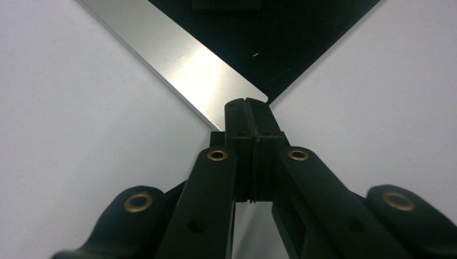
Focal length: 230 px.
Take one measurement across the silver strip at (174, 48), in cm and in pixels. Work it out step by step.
Actual span ≈ 2.9 cm
Endpoints: (155, 72), (187, 32)
Span in the image = √((187 - 155)² + (72 - 32)²) = 51 px
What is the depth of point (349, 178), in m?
0.103
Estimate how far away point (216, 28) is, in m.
0.134
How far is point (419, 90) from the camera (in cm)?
12.1
